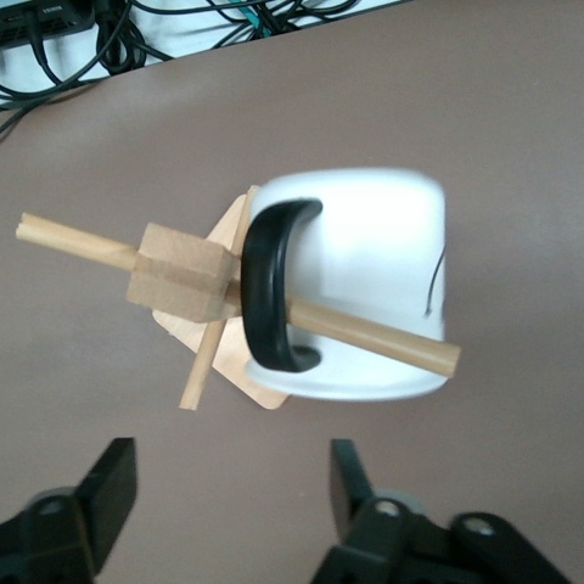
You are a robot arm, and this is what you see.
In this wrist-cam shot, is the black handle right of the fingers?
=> yes
